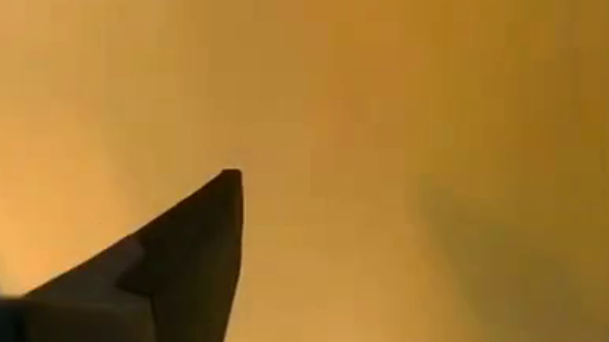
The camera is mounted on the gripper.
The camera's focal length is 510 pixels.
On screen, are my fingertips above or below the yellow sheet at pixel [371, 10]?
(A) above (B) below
(B)

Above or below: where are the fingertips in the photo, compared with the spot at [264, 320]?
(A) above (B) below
(A)

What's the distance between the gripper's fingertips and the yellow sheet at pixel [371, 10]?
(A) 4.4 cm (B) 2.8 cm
(A)

